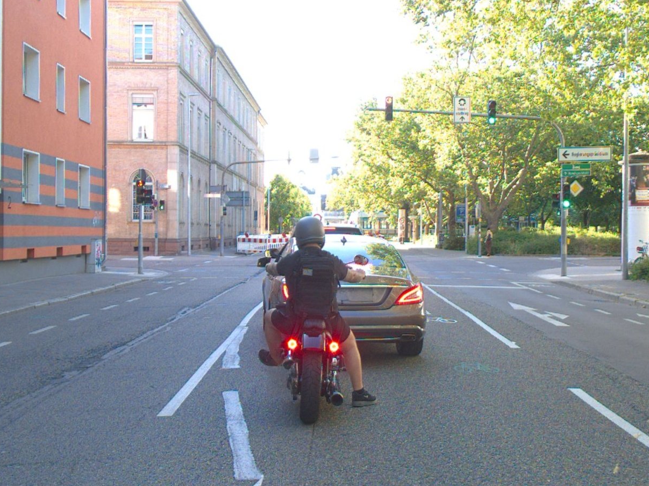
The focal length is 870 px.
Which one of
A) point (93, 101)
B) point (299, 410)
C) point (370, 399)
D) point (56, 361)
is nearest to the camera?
point (299, 410)

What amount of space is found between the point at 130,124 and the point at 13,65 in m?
26.1

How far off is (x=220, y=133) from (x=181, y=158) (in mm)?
14290

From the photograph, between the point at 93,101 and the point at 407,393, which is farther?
the point at 93,101

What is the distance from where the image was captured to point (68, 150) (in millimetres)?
27262

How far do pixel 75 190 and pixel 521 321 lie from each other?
1737 centimetres

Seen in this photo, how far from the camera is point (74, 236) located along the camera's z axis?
2787cm

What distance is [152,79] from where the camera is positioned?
48.4 m

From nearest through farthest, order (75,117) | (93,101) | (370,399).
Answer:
(370,399)
(75,117)
(93,101)

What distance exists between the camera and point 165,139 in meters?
48.5

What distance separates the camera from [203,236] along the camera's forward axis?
189 ft

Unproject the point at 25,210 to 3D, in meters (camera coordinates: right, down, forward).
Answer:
(-8.02, -0.84, 23.60)

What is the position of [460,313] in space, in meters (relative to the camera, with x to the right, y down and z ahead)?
(2.51, 1.25, 15.96)

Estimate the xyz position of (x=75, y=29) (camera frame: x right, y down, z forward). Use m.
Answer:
(-7.92, -6.46, 27.77)

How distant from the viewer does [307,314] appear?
7.10m

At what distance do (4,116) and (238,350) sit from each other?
13.8m

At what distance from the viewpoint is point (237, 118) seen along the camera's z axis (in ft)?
245

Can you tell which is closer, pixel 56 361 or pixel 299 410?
pixel 299 410

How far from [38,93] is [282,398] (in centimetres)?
1974

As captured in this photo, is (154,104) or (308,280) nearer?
(308,280)

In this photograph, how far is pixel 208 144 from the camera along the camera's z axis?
6005 centimetres

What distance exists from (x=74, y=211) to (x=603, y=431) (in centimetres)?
2355

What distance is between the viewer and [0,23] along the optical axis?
863 inches
